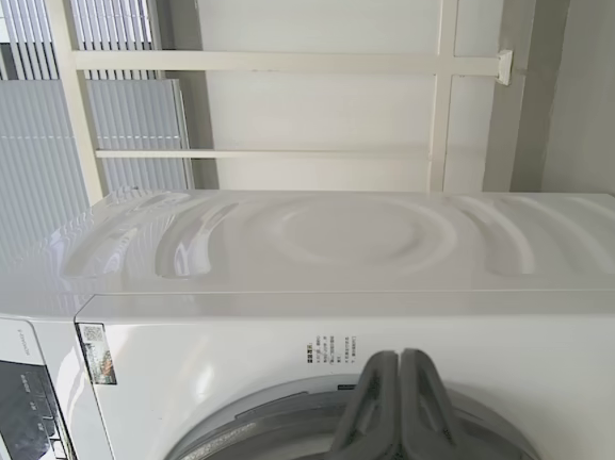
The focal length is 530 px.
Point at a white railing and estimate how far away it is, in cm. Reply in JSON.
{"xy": [442, 65], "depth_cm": 108.9}
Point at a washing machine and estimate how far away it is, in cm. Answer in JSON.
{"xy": [167, 342], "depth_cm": 44.9}
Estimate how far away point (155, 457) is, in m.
0.507
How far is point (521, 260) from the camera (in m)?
0.535
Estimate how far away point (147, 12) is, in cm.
102.3
